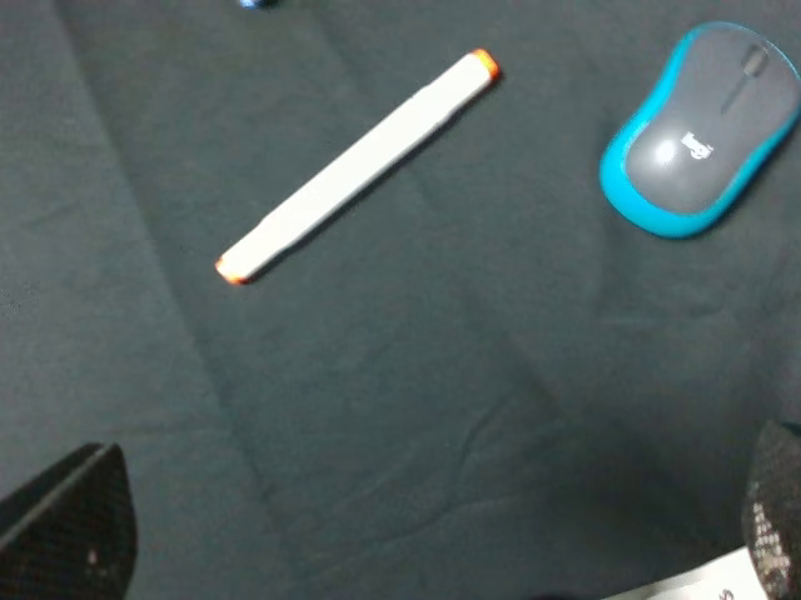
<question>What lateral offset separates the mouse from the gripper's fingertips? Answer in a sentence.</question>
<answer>Centering the tool tip on the mouse calls for a sideways translation of 13 centimetres right.</answer>
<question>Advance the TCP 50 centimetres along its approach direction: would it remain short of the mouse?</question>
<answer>no</answer>
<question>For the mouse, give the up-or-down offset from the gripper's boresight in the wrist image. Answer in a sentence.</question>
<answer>In the end effector's frame, the mouse's up/down displacement from the approach line is 3 centimetres up.</answer>
